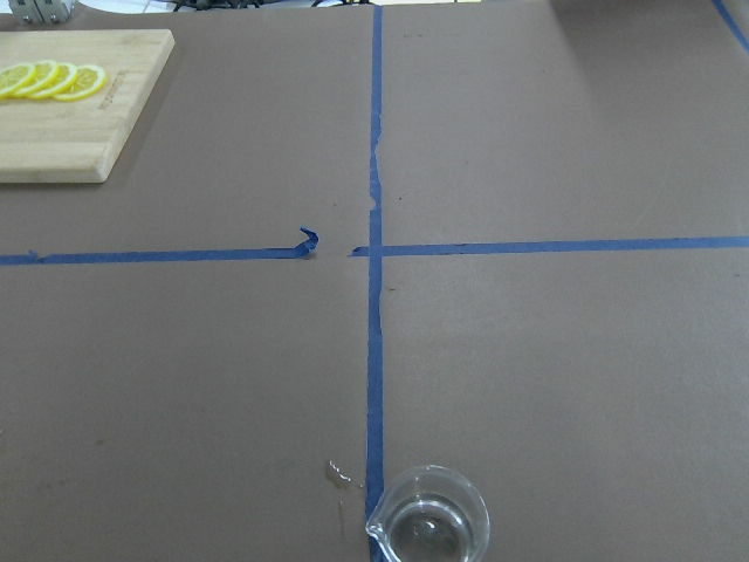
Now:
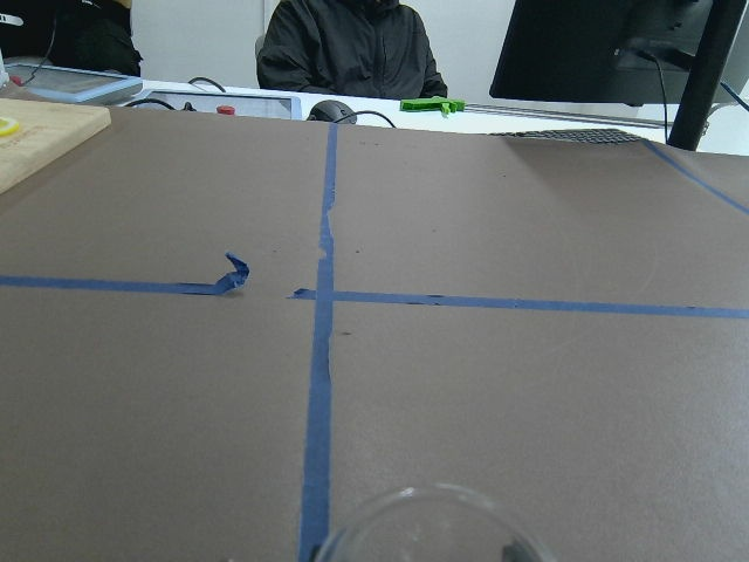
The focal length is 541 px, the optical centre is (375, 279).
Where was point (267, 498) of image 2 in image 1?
[346, 423]
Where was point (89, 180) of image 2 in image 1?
[177, 131]
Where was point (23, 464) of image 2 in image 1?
[207, 405]
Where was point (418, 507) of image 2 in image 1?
[435, 427]
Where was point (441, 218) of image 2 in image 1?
[475, 144]
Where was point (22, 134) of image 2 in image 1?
[112, 85]
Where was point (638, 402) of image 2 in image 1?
[600, 340]
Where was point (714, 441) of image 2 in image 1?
[647, 372]
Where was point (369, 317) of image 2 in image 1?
[409, 272]
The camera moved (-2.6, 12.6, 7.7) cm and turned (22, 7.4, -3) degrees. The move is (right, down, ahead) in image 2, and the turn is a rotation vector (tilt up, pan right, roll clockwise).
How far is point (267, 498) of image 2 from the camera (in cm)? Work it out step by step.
In image 1: (346, 423)
Lens distortion: small
Corrected for the turn = (346, 423) rotated by (-22, -7.4, 3) degrees = (245, 687)
Disparity in y = 687 - 498 = 189 px
Pixels from centre = 687 - 279 = 408 px
Depth = (focal length · move down - pixels from centre · move ahead) / disparity = (541 · 12.6 - 408 · 7.7) / 189 = (6816.6 - 3141.6) / 189 = 3675 / 189 = 19.4 cm
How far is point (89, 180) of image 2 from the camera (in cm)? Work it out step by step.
In image 1: (177, 131)
Lens distortion: small
Corrected for the turn = (177, 131) rotated by (-22, -7.4, 3) degrees = (104, 328)
Disparity in y = 328 - 180 = 148 px
Pixels from centre = 328 - 279 = 49 px
Depth = (focal length · move down - pixels from centre · move ahead) / disparity = (541 · 12.6 - 49 · 7.7) / 148 = (6816.6 - 377.3) / 148 = 6439.3 / 148 = 43.5 cm
